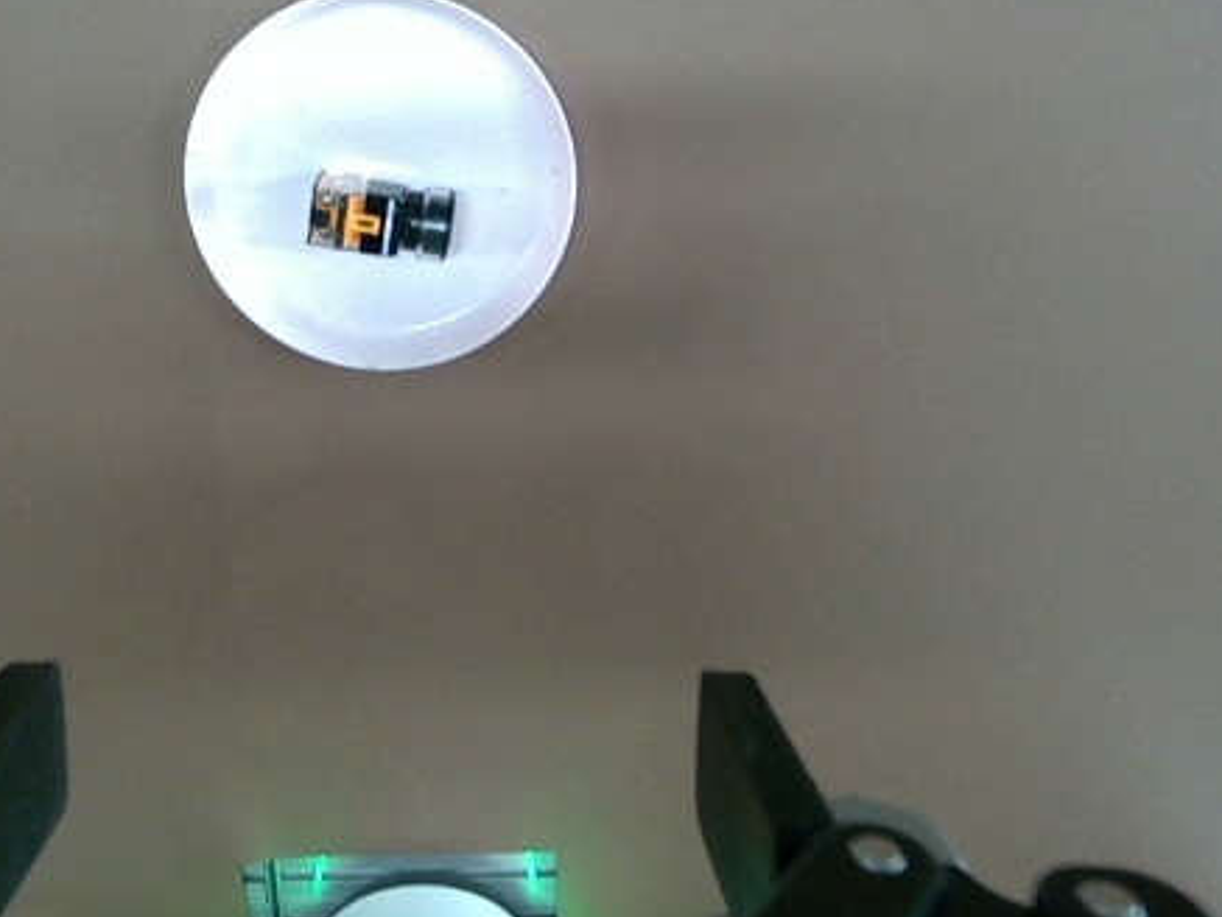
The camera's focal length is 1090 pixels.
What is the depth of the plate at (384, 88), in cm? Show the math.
True span ≈ 18.5 cm
Edge pixels: (185, 177), (574, 177)
Apparent span = 574 - 185 = 389 px
Distance from the camera = focal length · true span / apparent span = 1090 · 18.5 / 389 = 51.8 cm
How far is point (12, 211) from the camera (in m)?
0.54
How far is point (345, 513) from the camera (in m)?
0.59
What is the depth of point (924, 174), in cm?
52.6
